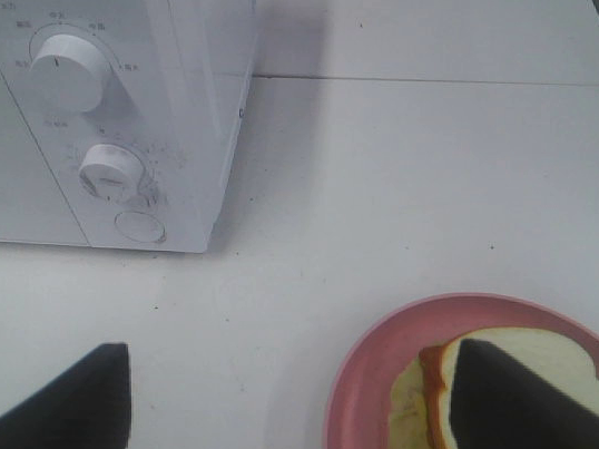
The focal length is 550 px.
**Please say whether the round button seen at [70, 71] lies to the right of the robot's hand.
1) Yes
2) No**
2)

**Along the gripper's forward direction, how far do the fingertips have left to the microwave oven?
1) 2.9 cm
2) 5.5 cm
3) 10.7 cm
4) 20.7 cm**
4)

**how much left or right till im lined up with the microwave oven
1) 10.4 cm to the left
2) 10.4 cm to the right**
1)

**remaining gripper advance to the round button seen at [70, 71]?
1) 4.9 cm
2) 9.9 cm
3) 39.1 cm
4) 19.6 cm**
4)

